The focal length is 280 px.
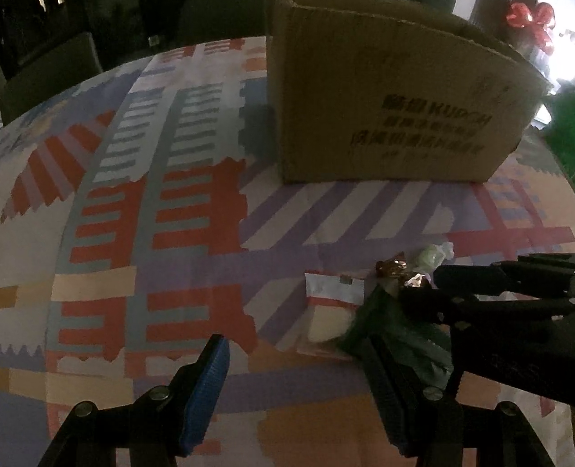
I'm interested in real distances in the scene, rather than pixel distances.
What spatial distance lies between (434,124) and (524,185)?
0.734ft

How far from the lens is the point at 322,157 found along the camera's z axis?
0.213 meters

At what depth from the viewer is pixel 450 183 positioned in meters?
0.254

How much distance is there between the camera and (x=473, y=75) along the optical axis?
5.50 inches

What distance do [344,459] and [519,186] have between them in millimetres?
371

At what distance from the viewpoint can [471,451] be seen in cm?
12.1

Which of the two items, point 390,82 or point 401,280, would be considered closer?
point 390,82

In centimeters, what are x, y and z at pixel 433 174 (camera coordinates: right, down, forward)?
(14.1, -6.1, 24.0)

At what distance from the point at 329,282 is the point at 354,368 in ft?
0.202

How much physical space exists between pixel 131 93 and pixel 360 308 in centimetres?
45.1

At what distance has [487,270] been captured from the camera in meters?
0.139

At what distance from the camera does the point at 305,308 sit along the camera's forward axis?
183 mm

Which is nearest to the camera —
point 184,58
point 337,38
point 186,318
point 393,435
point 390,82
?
point 393,435

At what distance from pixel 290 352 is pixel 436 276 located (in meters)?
0.113

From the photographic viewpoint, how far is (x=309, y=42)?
0.128m

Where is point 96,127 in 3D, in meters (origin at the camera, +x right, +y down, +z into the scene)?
(-0.274, -0.164, 0.312)

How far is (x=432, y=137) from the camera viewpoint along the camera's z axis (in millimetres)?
197

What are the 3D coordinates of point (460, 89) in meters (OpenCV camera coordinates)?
(0.122, -0.109, 0.152)

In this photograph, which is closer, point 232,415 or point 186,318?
point 232,415

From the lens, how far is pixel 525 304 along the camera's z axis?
8.2 centimetres

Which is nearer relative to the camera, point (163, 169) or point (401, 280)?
point (401, 280)

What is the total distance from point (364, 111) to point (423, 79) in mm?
49

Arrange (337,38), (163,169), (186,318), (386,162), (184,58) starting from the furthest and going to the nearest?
1. (184,58)
2. (163,169)
3. (386,162)
4. (186,318)
5. (337,38)
